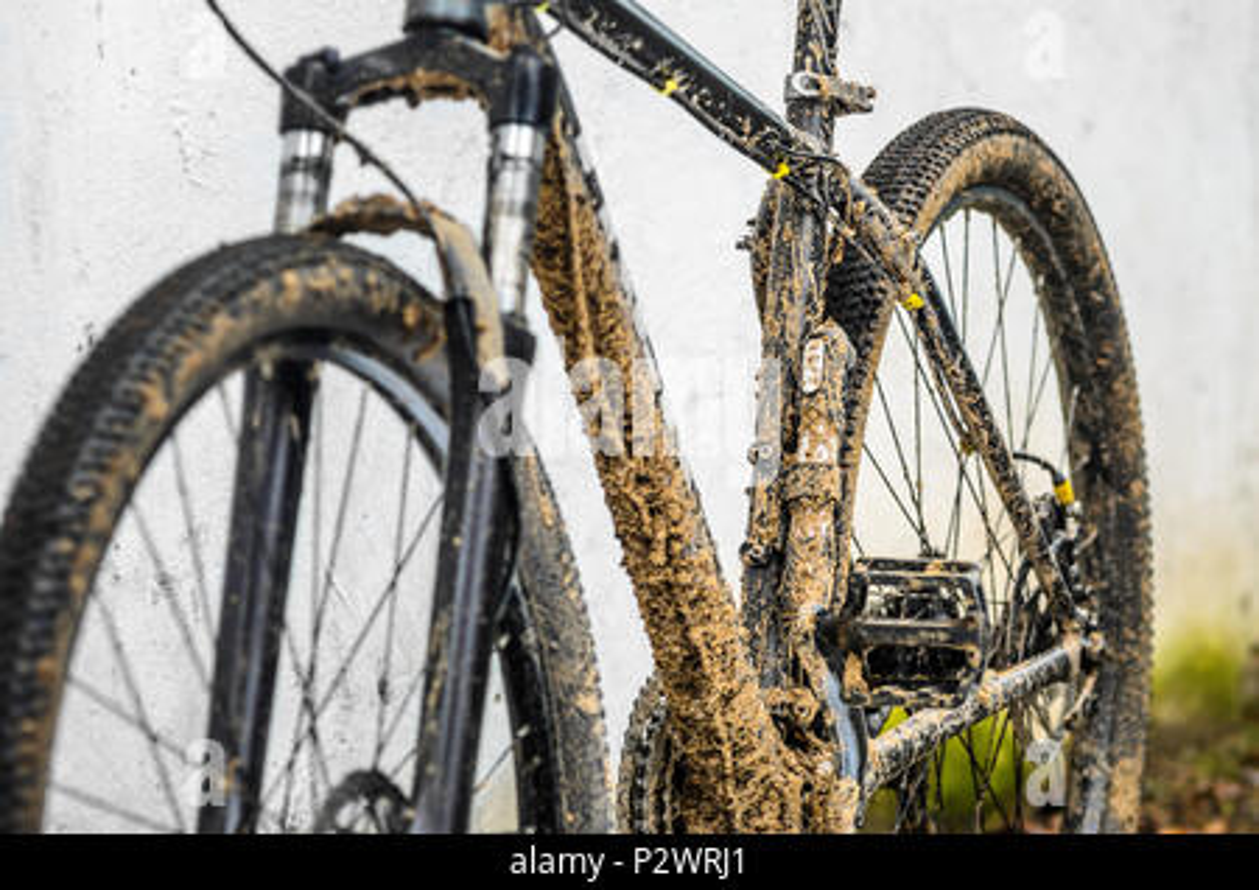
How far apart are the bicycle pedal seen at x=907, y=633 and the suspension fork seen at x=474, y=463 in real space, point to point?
~0.50 meters

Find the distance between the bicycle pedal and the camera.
~1.65 meters

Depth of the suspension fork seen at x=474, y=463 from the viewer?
~1.28 meters

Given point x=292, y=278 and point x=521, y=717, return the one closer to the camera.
point x=292, y=278

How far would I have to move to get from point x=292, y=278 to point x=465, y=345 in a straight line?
~0.11 meters

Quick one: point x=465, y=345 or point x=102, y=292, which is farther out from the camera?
point x=102, y=292

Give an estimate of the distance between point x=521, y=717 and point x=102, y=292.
~0.51 meters

